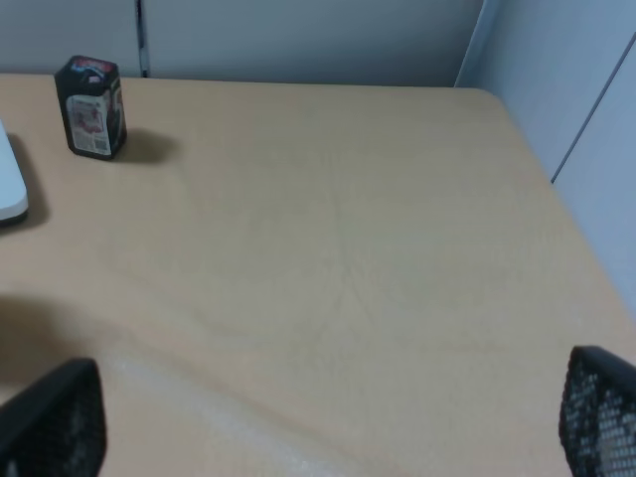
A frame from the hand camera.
how long the black packet near [86, 81] is?
approx. 0.088 metres
Looking at this photo, what's the depth of the black packet near [86, 81]?
approx. 0.508 metres
